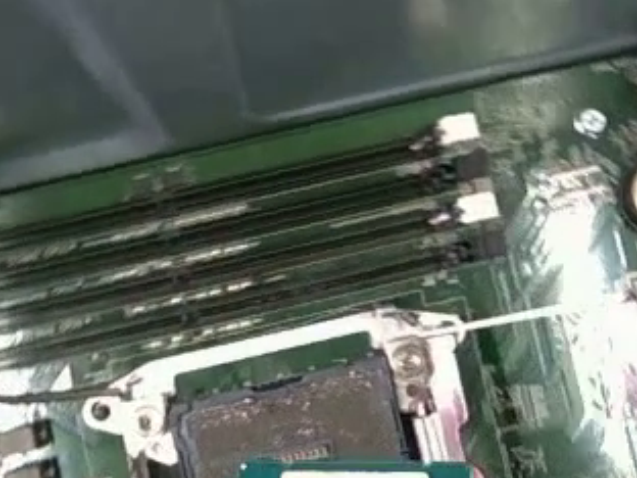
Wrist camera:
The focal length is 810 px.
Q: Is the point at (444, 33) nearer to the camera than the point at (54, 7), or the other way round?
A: The point at (54, 7).
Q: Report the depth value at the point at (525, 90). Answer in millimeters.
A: 225 millimetres.
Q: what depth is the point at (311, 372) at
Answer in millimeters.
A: 212 millimetres.
